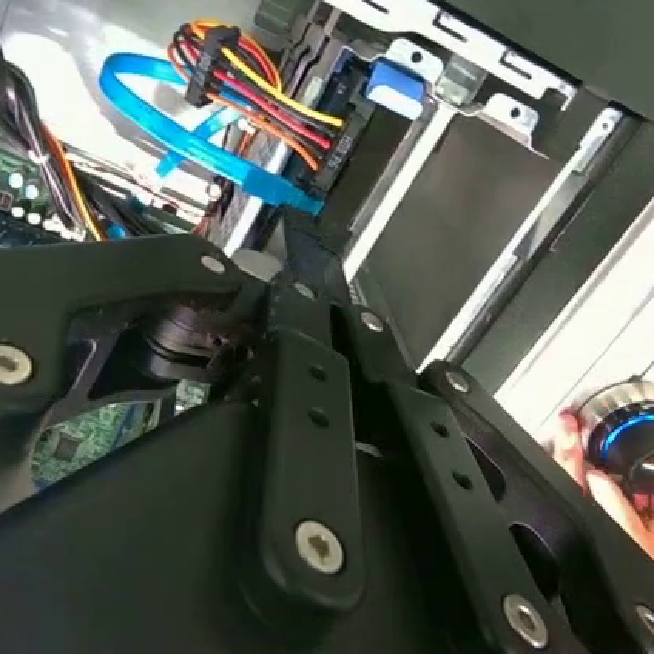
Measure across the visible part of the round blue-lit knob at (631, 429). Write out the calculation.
True size: about 7.6 cm
Edges: (618, 382), (650, 494)
Size in pixels = sqrt((650 - 618)^2 + (494 - 382)^2) = 116 px
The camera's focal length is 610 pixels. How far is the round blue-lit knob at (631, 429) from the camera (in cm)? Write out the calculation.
Distance from the camera = focal length * true size / size in pixels = 610 * 7.6 / 116 = 40.0 cm
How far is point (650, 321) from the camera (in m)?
0.413
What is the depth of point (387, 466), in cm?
9.0
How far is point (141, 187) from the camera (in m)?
0.288
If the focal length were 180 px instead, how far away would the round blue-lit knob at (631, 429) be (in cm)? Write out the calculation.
Distance from the camera = focal length * true size / size in pixels = 180 * 7.6 / 116 = 11.8 cm
